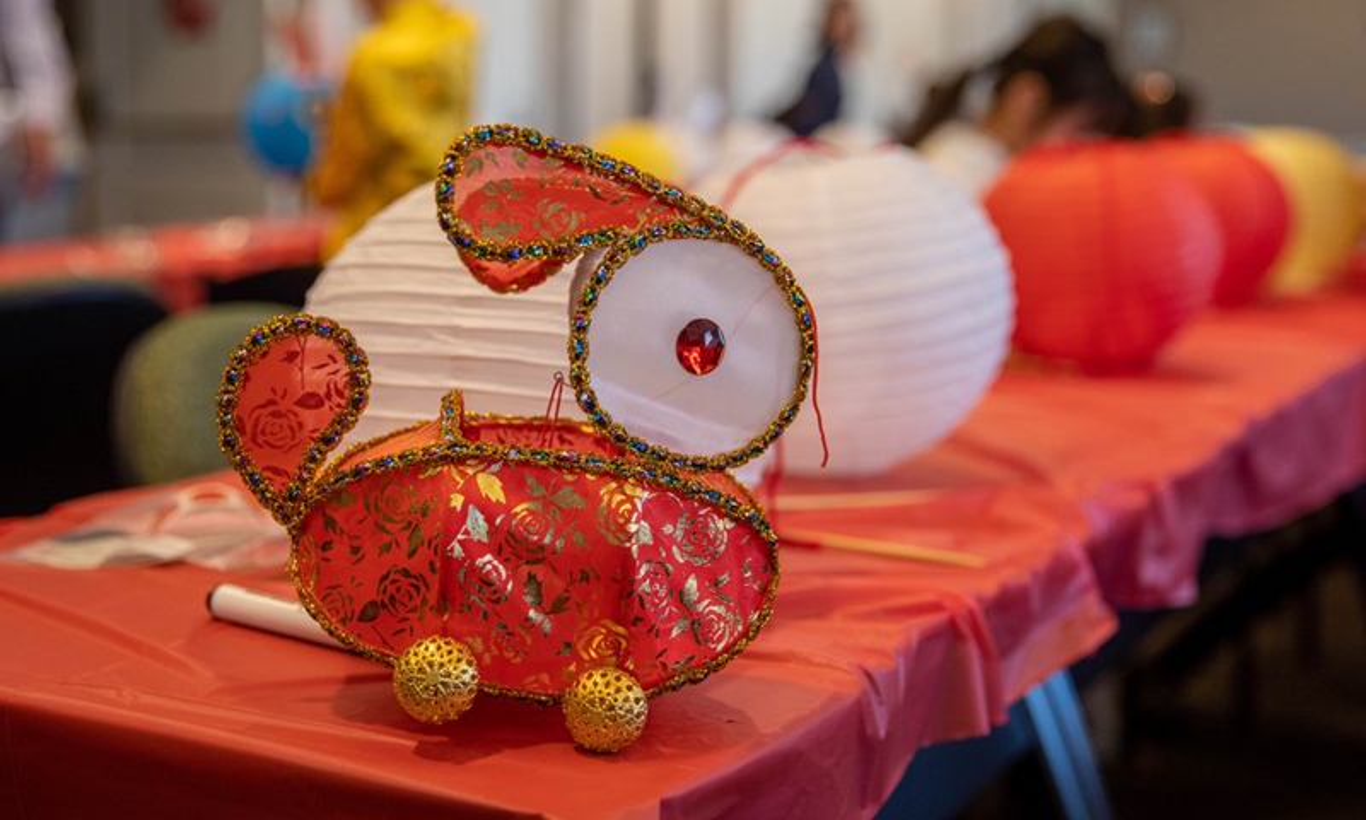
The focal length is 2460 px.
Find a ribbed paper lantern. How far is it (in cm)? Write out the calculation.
Location: (880, 298)
Edge pixels: (835, 151), (924, 448)
Apparent size = √((924 − 835)² + (448 − 151)²) = 310 px
Actual size ≈ 21.5 cm
Distance = focal length × actual size / apparent size = 2460 × 21.5 / 310 = 170.6 cm
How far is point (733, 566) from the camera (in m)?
1.241
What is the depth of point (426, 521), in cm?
122.2
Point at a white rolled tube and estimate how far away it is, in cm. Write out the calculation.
Location: (265, 614)
Edge pixels: (209, 593), (340, 644)
Apparent size = √((340 − 209)² + (644 − 593)²) = 141 px
Actual size ≈ 7.8 cm
Distance = focal length × actual size / apparent size = 2460 × 7.8 / 141 = 136.1 cm
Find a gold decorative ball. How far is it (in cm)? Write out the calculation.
Location: (436, 679)
Edge pixels: (403, 709), (468, 648)
Apparent size = √((468 − 403)² + (709 − 648)²) = 89 px
Actual size ≈ 4.4 cm
Distance = focal length × actual size / apparent size = 2460 × 4.4 / 89 = 121.6 cm
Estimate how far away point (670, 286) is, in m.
1.228
